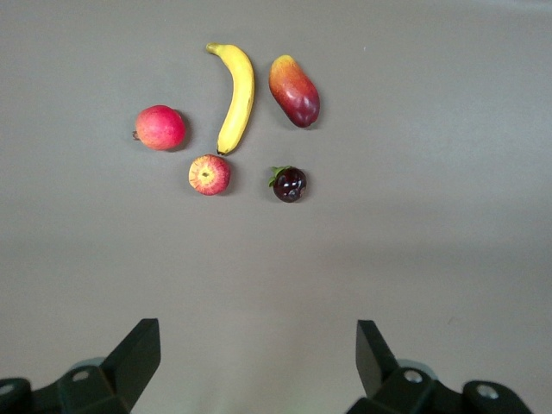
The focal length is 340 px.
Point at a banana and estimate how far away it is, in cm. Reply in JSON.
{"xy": [236, 60], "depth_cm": 55.3}
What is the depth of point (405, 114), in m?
0.588
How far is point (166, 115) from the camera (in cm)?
54.8
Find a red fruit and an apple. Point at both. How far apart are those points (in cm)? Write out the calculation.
Red fruit: at (159, 125), depth: about 54.3 cm
Apple: at (210, 170), depth: about 55.4 cm
Difference in the image plane: about 10.7 cm
Depth difference = 55.4 - 54.3 = 1.1 cm
Straight-line distance = sqrt(difference in the image plane^2 + depth difference^2) = sqrt(10.7^2 + 1.1^2) = 10.8 cm
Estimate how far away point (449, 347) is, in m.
0.647
